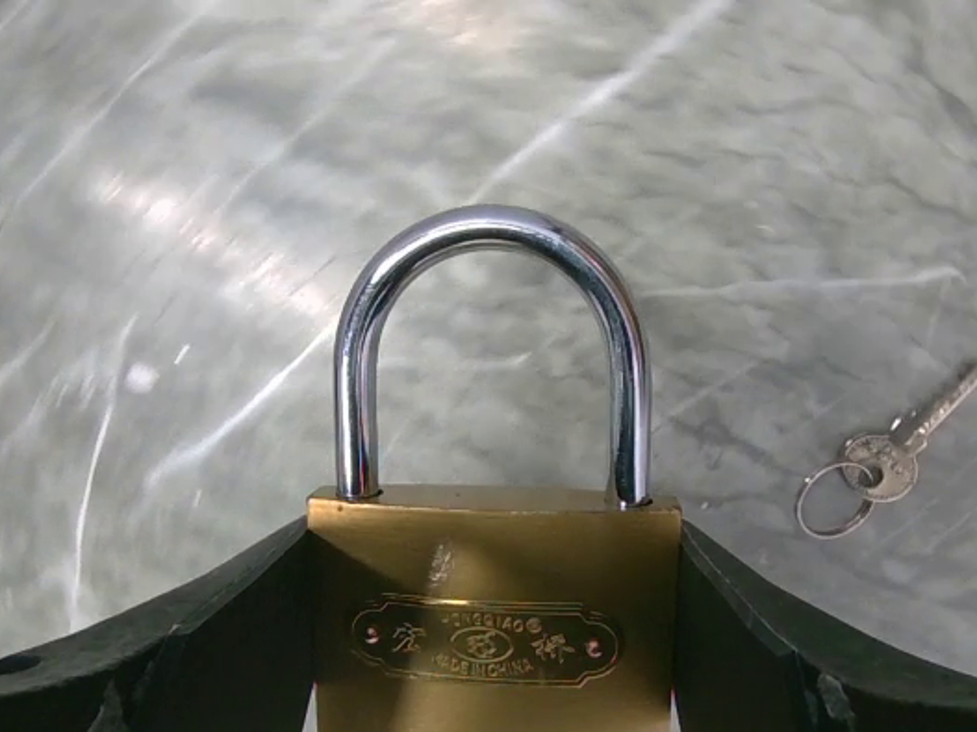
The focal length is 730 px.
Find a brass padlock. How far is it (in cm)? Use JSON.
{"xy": [495, 621], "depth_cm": 12.7}
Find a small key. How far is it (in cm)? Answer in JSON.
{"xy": [887, 454], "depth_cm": 18.9}
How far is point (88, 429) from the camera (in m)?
0.210
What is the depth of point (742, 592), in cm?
9.9
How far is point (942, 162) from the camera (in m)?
0.166
